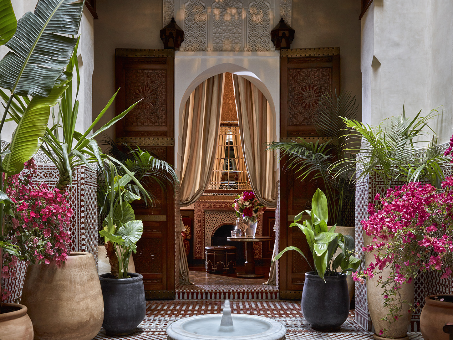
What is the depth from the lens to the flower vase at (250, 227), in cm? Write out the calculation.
Opposite edges: (249, 216), (249, 237)
Physical size parallel to the image plane ≈ 39.8 cm
Apparent size = 237 - 216 = 21 px
Focal length ≈ 460 px
Distance from the camera = focal length × physical size / apparent size = 460 × 39.8 / 21 = 871.8 cm
